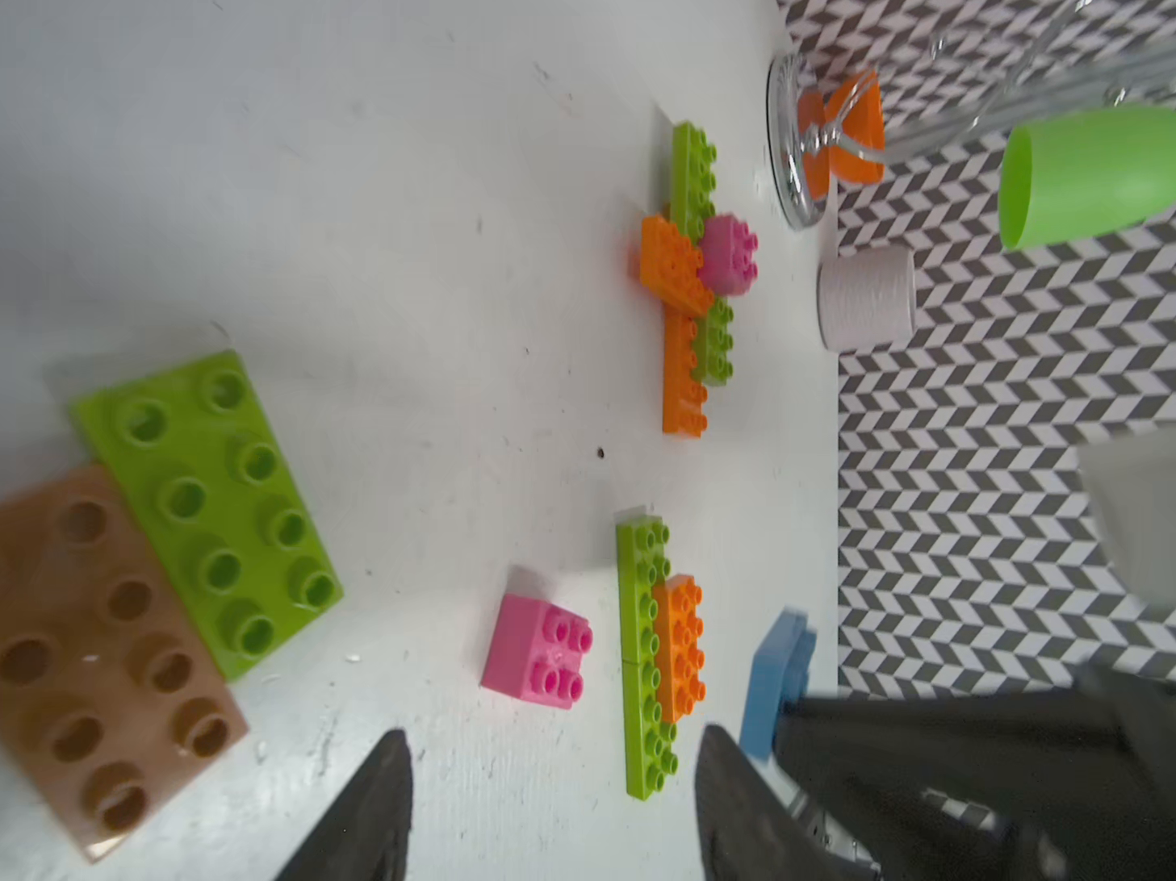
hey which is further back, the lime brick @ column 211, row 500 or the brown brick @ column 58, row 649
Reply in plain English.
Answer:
The lime brick, it's more distant.
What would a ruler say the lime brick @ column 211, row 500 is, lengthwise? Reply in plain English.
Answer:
Somewhere around 6.4 centimetres.
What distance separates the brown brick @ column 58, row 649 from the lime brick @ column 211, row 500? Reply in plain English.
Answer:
Around 3.4 centimetres, point to point.
